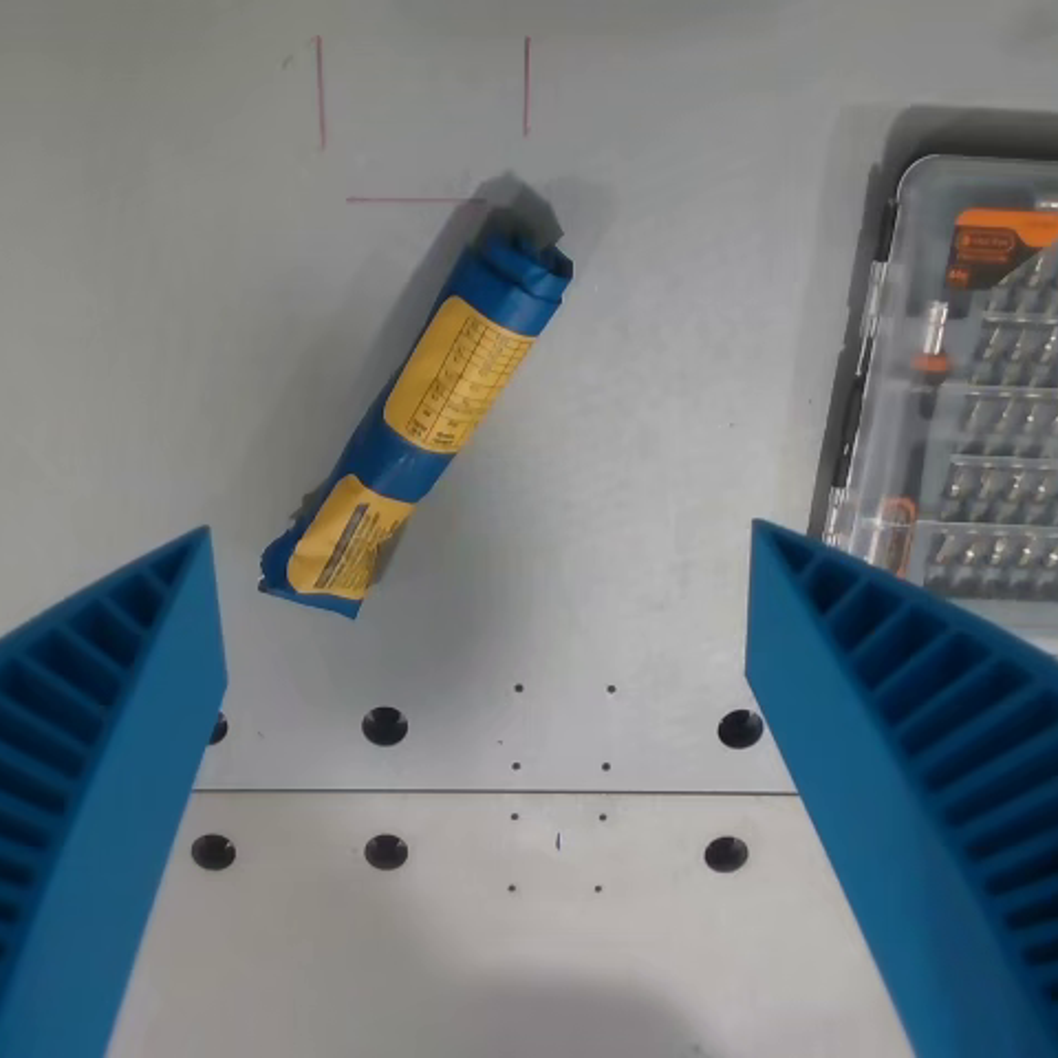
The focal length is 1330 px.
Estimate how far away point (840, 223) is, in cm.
44.4
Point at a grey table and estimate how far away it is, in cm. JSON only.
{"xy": [708, 329], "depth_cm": 45.9}
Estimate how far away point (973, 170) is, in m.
0.430
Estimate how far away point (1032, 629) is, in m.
0.503
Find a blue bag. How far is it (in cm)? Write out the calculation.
Pixel: (428, 424)
Edge pixels: (298, 601), (542, 231)
Apparent size = √((542 − 298)² + (601 − 231)²) = 443 px
True size ≈ 15.2 cm
Depth = focal length × true size / apparent size = 1330 × 15.2 / 443 = 45.6 cm
